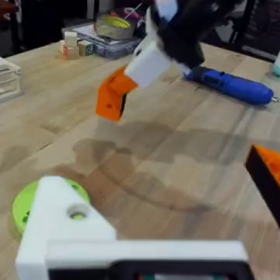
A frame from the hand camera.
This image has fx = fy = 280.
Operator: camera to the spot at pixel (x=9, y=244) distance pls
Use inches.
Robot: The spot at pixel (x=9, y=244) sits about 12 in away.
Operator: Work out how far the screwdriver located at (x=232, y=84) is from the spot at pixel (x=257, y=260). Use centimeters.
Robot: Around 42 cm, point to point.
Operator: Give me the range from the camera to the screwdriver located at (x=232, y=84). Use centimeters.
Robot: 65 cm or so.
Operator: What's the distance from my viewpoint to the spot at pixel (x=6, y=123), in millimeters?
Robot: Maybe 459 mm.
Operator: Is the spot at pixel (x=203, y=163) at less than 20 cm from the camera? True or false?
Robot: False
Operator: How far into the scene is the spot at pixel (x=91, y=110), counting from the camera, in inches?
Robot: 21 in or so.
